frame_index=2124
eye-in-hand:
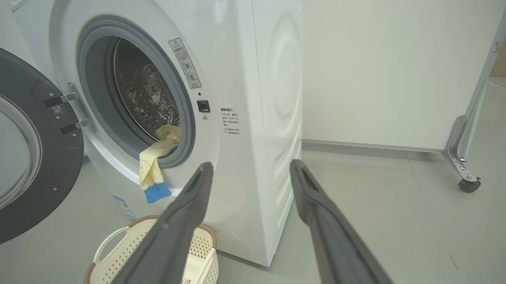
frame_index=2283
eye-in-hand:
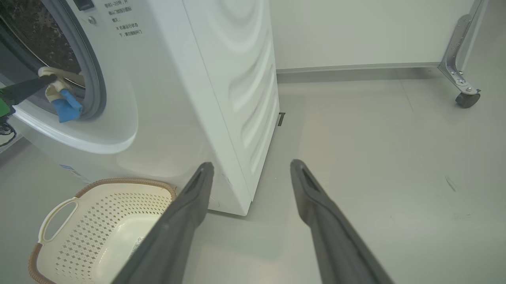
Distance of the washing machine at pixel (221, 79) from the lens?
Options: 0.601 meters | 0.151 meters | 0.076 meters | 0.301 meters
0.301 meters
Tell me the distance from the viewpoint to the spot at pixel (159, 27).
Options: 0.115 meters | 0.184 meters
0.184 meters
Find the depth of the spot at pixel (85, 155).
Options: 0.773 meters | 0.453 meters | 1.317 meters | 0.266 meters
0.453 meters
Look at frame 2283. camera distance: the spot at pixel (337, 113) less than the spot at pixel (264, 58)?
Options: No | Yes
No
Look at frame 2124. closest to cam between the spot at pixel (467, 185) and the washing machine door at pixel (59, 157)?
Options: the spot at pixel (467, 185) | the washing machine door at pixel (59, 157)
the washing machine door at pixel (59, 157)
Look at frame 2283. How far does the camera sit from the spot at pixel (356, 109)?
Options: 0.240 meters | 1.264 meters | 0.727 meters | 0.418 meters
0.727 meters
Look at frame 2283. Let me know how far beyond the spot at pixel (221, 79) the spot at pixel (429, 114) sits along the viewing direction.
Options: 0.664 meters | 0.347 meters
0.347 meters
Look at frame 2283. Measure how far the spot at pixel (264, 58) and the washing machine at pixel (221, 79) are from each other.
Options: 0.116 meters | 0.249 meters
0.249 meters
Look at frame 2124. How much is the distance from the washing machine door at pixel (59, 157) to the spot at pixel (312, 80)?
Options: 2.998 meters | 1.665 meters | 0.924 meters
0.924 meters
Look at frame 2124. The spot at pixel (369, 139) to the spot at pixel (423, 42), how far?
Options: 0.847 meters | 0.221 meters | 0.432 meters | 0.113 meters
0.432 meters
